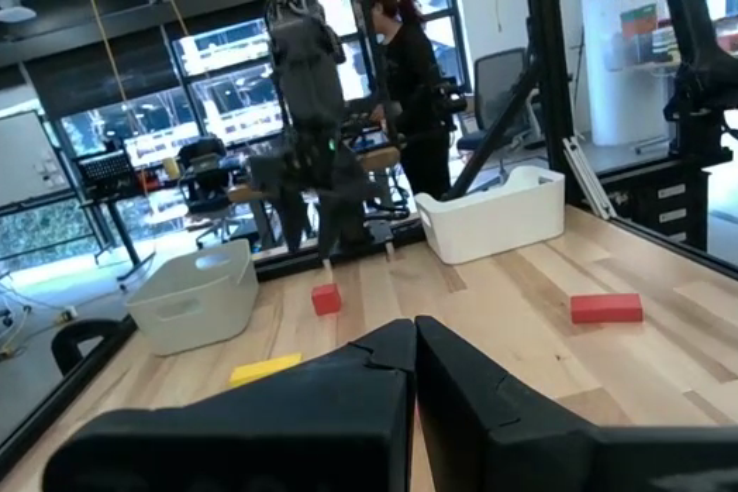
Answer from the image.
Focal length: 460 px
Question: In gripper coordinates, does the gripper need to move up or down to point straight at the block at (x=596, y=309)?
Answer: down

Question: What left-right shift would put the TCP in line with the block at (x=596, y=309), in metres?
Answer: right 0.202m

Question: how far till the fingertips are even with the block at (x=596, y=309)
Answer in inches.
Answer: about 11.3in

